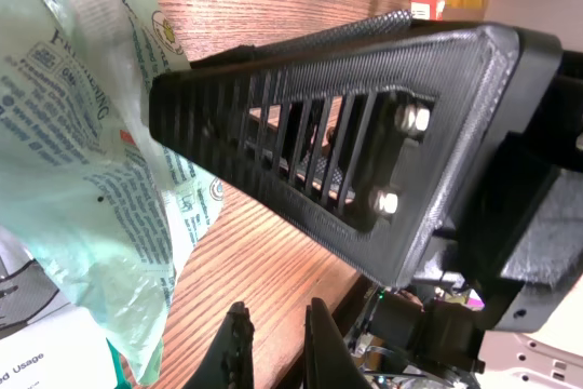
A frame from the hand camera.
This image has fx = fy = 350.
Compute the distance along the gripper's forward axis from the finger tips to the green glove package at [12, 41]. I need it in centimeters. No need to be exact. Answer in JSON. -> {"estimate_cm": 3}
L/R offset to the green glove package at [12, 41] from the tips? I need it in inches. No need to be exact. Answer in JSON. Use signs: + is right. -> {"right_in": -3}
